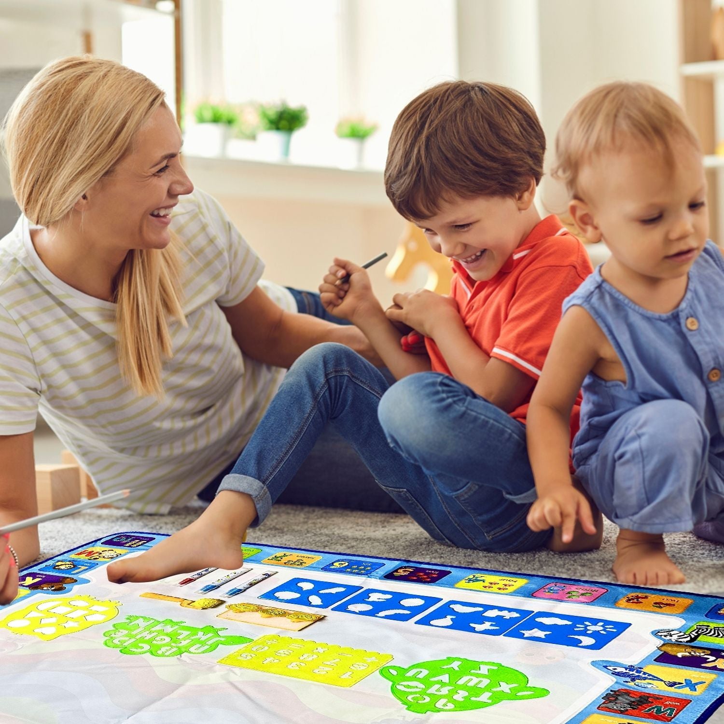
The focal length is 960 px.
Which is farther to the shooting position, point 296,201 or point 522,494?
point 296,201

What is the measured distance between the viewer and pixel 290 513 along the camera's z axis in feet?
4.58

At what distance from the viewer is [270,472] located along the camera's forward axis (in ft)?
3.52

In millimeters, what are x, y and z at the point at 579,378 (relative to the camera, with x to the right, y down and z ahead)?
(213, 16, 939)

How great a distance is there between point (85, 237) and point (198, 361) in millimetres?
234

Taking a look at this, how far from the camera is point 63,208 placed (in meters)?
1.07

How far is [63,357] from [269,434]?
273mm

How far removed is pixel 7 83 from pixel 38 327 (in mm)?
1129

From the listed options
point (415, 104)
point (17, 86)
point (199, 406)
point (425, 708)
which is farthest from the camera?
point (17, 86)

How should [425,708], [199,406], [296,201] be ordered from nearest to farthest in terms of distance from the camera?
[425,708], [199,406], [296,201]

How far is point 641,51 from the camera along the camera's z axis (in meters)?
3.28

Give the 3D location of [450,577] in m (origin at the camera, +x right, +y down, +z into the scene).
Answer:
(0.09, 0.23, 1.01)

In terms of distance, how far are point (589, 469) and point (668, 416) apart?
0.12m

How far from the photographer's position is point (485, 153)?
40.0 inches

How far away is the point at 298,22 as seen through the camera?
3.26 meters

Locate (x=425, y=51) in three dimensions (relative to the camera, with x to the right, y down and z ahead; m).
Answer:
(0.22, -1.09, 3.38)

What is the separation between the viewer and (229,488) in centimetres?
106

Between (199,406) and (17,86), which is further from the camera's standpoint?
(17,86)

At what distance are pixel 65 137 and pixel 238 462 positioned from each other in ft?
1.34

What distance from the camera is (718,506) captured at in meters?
0.98

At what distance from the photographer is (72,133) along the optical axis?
106cm

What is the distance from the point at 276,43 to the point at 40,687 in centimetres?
275

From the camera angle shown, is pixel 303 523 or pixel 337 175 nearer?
pixel 303 523
